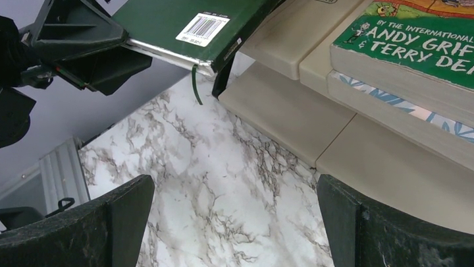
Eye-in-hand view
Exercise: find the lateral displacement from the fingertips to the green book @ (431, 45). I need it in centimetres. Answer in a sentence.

The left/right gap between the gripper fingers and the green book @ (431, 45) measures 11.8 cm right.

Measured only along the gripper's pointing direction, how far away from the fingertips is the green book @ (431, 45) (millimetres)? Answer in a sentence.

The approach-axis offset between the TCP and the green book @ (431, 45) is 70 mm.

